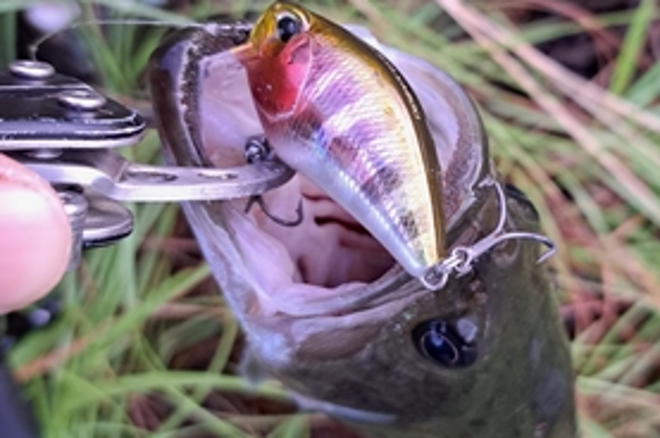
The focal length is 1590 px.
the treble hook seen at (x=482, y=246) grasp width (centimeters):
1.3
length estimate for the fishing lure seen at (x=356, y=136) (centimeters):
4.1
